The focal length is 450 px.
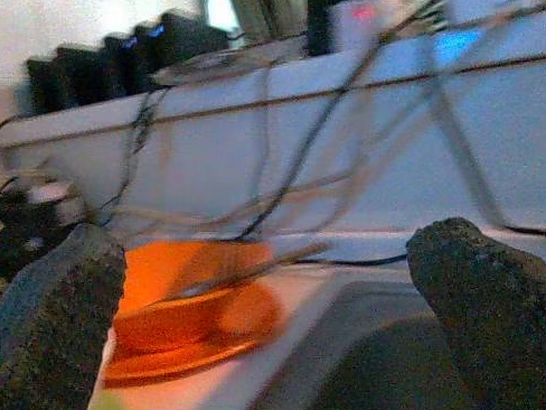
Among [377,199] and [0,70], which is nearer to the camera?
[377,199]

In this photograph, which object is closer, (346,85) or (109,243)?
(109,243)

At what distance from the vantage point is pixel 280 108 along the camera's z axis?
49.1 centimetres

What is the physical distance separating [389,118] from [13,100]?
677 mm

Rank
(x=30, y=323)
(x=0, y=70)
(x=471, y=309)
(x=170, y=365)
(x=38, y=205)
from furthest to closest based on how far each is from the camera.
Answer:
(x=0, y=70) → (x=38, y=205) → (x=170, y=365) → (x=471, y=309) → (x=30, y=323)

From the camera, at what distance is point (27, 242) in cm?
59.4

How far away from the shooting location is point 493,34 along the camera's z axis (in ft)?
1.258

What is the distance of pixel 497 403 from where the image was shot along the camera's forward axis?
0.260ft

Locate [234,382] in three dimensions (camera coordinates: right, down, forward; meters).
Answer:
(-0.027, 0.122, 0.308)

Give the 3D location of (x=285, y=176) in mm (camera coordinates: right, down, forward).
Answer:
(13, -32, 505)

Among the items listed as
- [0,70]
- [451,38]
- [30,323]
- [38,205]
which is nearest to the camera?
[30,323]

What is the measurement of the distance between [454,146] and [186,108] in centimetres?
30.3

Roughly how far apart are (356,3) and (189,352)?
1.300 ft

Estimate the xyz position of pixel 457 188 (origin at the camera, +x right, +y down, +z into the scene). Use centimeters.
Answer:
(17.6, -1.6, 44.2)

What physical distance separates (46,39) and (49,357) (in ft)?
3.072

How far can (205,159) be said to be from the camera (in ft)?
1.814

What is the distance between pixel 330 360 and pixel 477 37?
0.291 meters

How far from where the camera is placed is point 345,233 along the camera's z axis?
50.5 centimetres

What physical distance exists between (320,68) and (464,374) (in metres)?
0.405

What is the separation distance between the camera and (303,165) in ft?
1.622

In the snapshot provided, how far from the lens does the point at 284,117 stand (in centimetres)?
49.1

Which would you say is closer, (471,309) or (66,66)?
(471,309)

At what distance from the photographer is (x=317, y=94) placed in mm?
468
